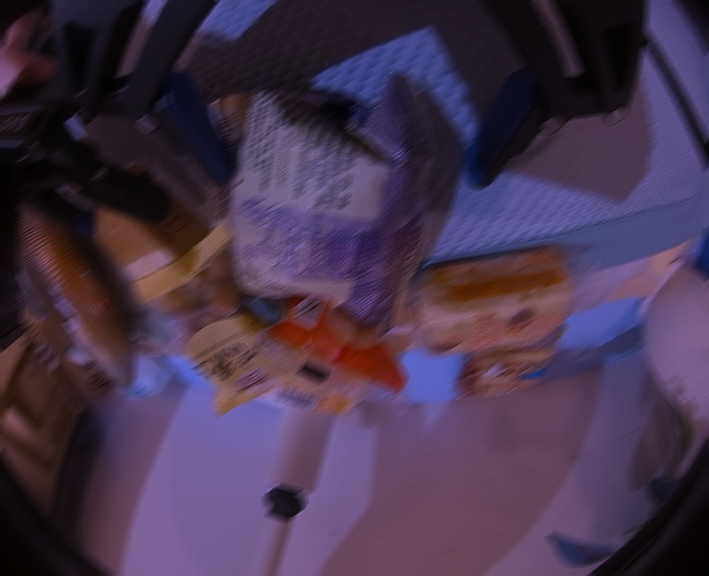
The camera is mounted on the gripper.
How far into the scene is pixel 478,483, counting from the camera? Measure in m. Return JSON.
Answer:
{"answer_m": 0.17}
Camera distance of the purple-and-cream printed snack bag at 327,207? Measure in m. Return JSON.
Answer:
{"answer_m": 0.08}
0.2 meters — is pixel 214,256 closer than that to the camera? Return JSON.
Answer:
{"answer": true}
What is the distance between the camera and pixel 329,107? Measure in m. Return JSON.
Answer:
{"answer_m": 0.08}
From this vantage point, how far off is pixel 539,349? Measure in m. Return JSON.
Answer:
{"answer_m": 0.14}
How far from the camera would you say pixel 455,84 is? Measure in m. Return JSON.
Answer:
{"answer_m": 0.08}
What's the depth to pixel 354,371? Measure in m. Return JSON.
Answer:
{"answer_m": 0.11}
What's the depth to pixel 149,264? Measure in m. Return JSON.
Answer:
{"answer_m": 0.12}
